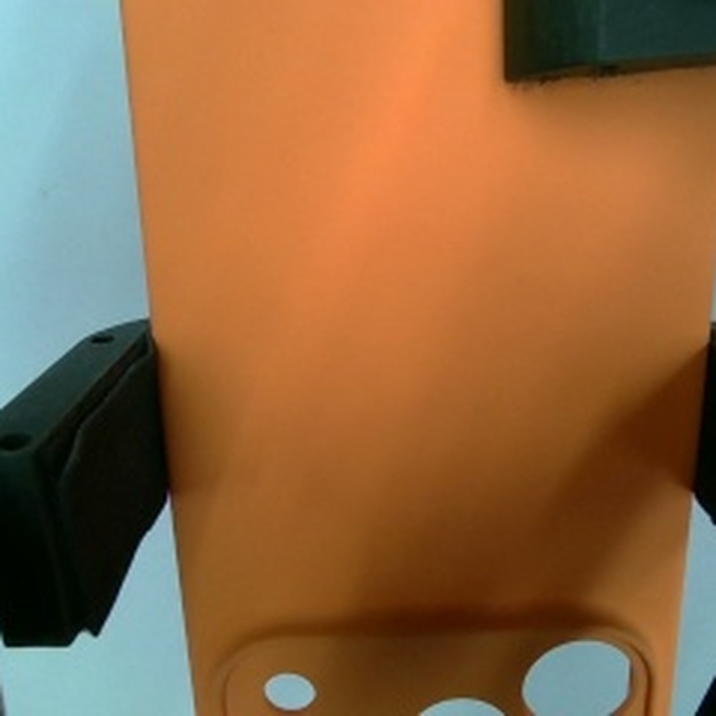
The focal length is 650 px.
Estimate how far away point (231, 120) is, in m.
0.08
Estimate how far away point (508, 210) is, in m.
0.08
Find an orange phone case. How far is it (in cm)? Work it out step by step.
Location: (431, 231)
Opposite edges: (162, 356), (702, 356)
Size in the image = 702 - 162 = 540 px
Physical size ≈ 7.0 cm
Depth = focal length · physical size / size in the image = 650 · 7.0 / 540 = 8.4 cm
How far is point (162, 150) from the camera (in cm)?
7.7
